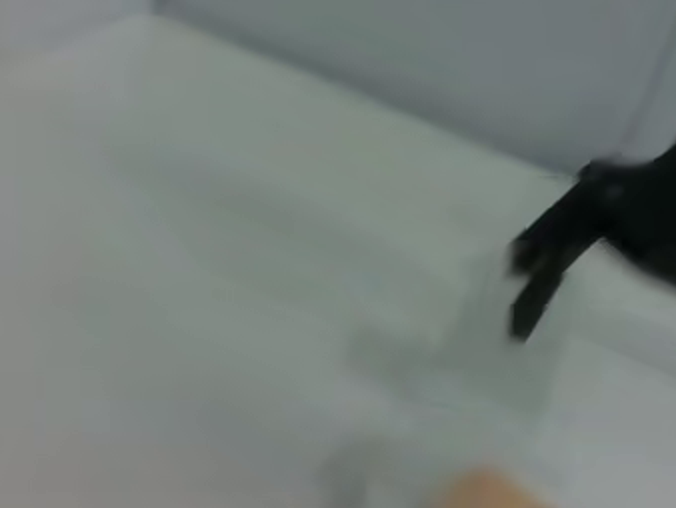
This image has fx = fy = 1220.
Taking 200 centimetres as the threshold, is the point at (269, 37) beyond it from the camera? nope
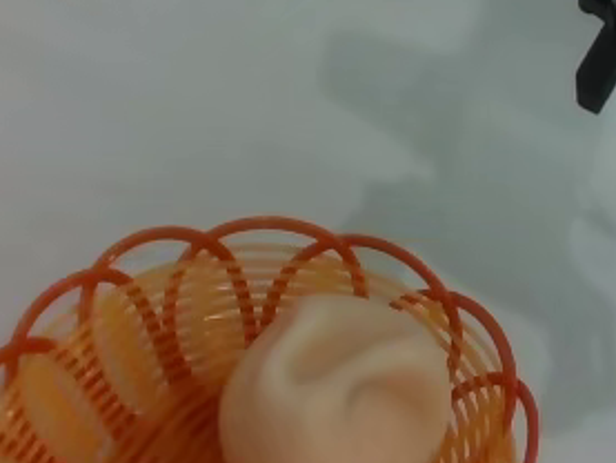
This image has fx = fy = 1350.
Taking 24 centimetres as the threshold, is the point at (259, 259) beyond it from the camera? yep
